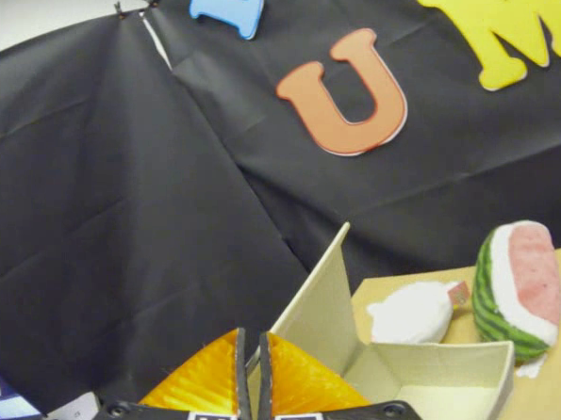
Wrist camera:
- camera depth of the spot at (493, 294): 13.7 in
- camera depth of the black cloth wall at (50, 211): 28.1 in
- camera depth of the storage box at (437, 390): 13.3 in
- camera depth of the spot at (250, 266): 38.4 in
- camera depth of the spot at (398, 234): 31.6 in
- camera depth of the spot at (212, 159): 38.8 in
